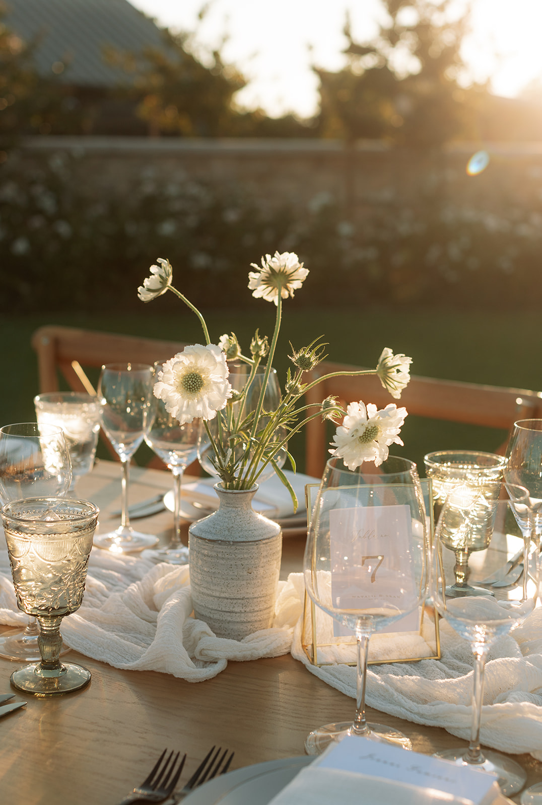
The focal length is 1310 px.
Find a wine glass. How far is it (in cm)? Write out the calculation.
Pixel: (366, 567)
Edge pixels: (354, 733), (374, 468)
Apparent span = sqrt((374 - 354)^2 + (733 - 468)^2) = 266 px
Physical span: about 20.3 cm
Distance = focal length * physical span / apparent span = 1310 * 20.3 / 266 = 100.0 cm
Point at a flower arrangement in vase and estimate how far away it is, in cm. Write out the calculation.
Pixel: (257, 442)
Edge pixels: (234, 638), (280, 255)
Apparent span = sqrt((280 - 234)^2 + (638 - 255)^2) = 386 px
Physical span: about 34.1 cm
Distance = focal length * physical span / apparent span = 1310 * 34.1 / 386 = 115.7 cm
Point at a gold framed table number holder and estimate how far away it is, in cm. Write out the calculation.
Pixel: (378, 642)
Edge pixels: (344, 663), (430, 481)
Apparent span = sqrt((430 - 344)^2 + (663 - 481)^2) = 201 px
Physical span: about 17.5 cm
Distance = focal length * physical span / apparent span = 1310 * 17.5 / 201 = 114.1 cm
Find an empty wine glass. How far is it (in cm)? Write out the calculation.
Pixel: (483, 621)
Edge pixels: (476, 490), (502, 792)
Apparent span = sqrt((502 - 476)^2 + (792 - 490)^2) = 303 px
Physical span: about 23.2 cm
Distance = focal length * physical span / apparent span = 1310 * 23.2 / 303 = 100.3 cm
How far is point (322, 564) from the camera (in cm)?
100.6
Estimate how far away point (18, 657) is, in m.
1.144
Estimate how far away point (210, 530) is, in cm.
116.2
